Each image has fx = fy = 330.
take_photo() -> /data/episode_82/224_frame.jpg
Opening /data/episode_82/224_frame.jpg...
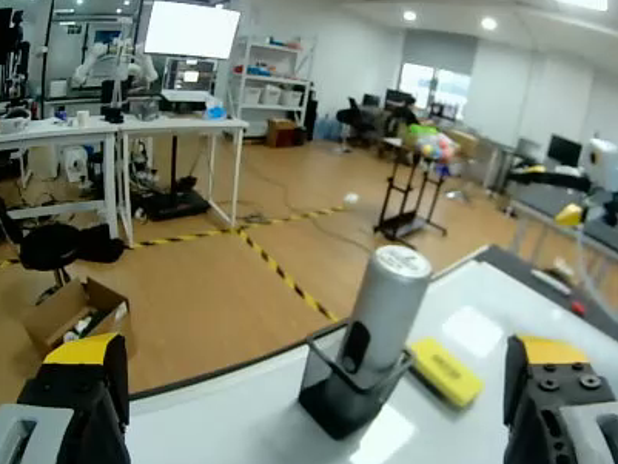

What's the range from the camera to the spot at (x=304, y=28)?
About 14.3 ft from the camera.
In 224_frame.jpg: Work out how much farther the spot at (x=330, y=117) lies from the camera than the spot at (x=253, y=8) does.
Around 5.0 ft, I think.
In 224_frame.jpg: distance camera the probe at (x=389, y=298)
The depth is 0.7 ft.
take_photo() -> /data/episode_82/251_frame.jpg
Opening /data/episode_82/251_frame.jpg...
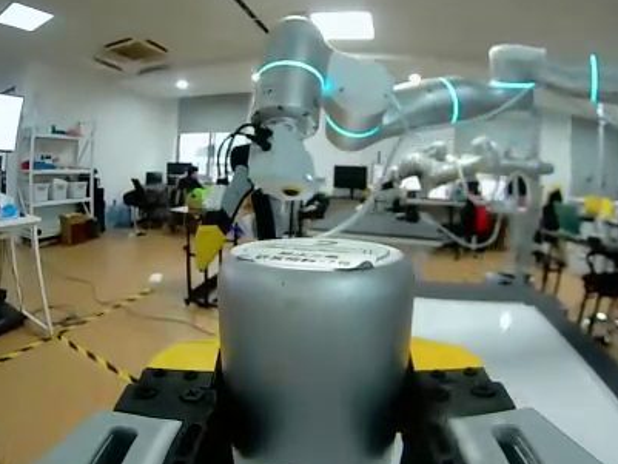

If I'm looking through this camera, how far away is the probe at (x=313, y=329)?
Roughly 0.2 ft.
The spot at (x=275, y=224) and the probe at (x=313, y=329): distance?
I get 1.3 ft.
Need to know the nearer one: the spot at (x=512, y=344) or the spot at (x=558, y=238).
the spot at (x=512, y=344)
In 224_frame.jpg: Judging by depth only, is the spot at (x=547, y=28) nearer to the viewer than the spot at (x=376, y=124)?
yep
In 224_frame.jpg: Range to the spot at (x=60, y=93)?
Depth: 6.9 ft.
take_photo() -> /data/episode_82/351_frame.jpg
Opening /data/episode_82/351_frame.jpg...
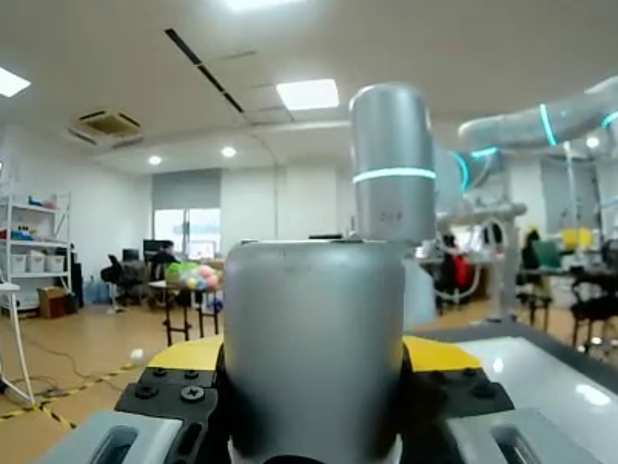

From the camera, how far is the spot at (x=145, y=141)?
13.6 ft from the camera.
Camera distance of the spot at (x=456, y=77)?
Around 9.2 ft.
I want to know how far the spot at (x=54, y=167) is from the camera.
Looks like 12.2 ft.
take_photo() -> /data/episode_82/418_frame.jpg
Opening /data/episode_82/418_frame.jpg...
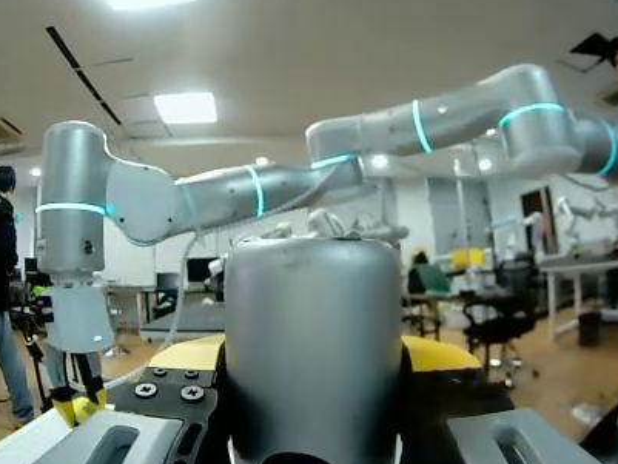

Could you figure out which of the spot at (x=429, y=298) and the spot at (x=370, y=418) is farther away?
I'd go with the spot at (x=429, y=298).
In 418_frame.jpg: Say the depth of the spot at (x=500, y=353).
Roughly 7.6 ft from the viewpoint.
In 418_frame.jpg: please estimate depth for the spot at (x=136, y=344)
Around 12.2 ft.
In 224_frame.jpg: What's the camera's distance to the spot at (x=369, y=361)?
0.8 ft, roughly.
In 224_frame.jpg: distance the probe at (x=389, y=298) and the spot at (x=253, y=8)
roughly 16.2 ft
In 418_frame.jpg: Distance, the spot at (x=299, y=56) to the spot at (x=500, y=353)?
roughly 9.9 ft
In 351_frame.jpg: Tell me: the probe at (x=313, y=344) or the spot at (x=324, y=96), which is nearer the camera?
I'd say the probe at (x=313, y=344).
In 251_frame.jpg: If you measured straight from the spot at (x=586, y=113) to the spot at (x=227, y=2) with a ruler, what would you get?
Roughly 17.0 ft in a straight line.
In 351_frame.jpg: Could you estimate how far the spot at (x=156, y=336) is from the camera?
Roughly 10.4 ft.
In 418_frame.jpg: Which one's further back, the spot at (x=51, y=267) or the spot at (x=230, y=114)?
The spot at (x=230, y=114) is deeper.
